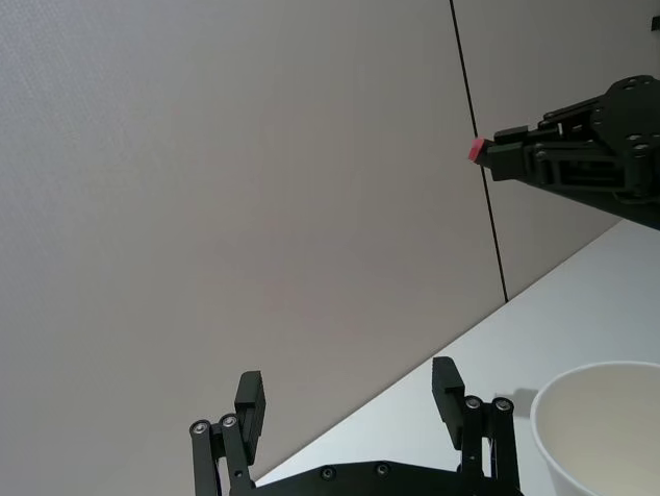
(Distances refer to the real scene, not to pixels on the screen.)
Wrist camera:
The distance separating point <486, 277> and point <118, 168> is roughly 391 millimetres.
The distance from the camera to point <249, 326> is 333 millimetres.
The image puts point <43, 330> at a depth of 262 millimetres.
